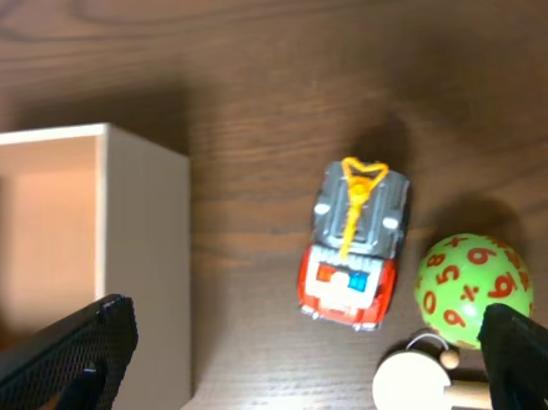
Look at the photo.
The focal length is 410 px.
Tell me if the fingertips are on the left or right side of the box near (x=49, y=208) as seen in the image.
Right

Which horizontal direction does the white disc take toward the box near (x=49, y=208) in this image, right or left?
Left

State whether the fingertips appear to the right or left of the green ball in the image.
Left

